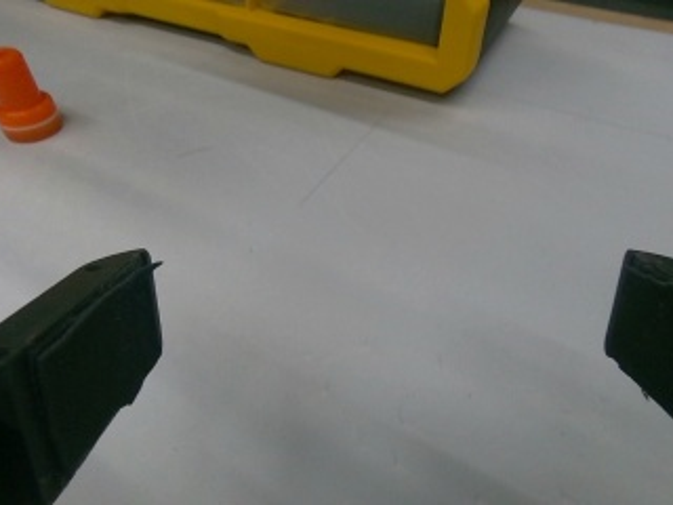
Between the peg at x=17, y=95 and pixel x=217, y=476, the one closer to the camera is pixel x=217, y=476.
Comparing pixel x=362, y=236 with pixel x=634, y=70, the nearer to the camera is pixel x=362, y=236.
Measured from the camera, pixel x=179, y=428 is 125 mm away.
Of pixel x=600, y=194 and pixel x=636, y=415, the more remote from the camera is pixel x=600, y=194.
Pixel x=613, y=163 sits 211 mm from the camera.
